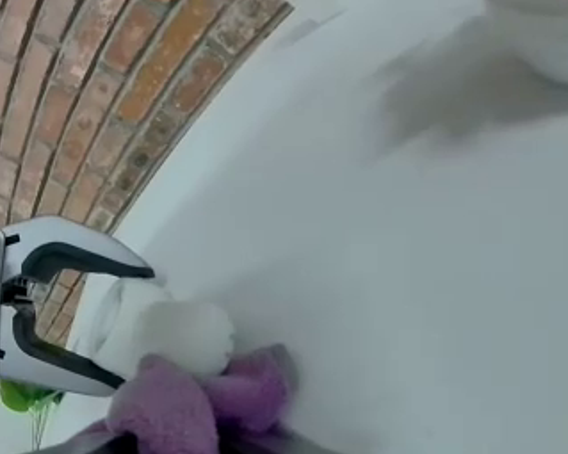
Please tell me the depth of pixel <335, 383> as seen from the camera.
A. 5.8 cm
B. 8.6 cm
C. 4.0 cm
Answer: B
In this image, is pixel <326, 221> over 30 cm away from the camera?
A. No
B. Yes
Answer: A
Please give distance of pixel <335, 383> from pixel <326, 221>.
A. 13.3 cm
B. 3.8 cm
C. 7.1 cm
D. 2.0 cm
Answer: C
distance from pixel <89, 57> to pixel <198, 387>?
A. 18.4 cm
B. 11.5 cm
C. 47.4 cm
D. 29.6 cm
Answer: C
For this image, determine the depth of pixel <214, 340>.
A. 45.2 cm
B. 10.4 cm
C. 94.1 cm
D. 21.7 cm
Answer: B
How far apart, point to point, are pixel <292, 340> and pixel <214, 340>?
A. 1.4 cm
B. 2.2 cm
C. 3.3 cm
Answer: C
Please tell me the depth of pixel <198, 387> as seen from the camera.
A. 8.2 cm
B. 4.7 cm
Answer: A
